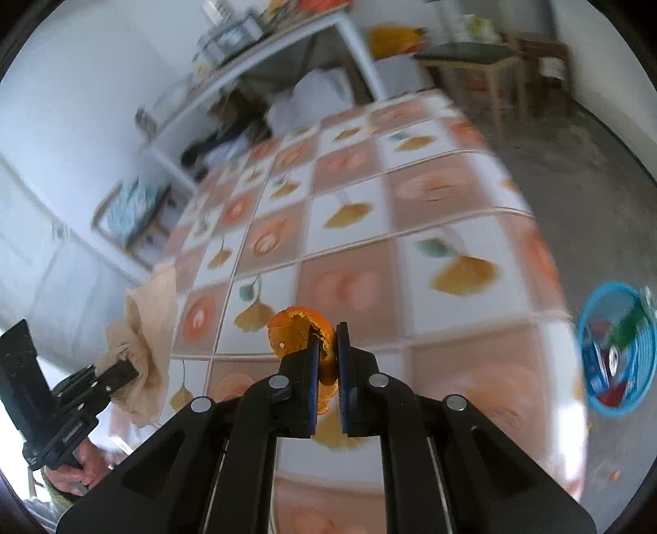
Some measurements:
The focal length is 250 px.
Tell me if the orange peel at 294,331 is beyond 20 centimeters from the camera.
no
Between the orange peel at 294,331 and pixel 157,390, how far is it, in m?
0.126 meters
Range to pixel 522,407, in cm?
9.9 centimeters
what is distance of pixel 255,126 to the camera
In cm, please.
120.2 centimeters
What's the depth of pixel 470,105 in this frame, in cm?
99.4 centimeters
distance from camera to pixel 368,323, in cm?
18.3 centimeters
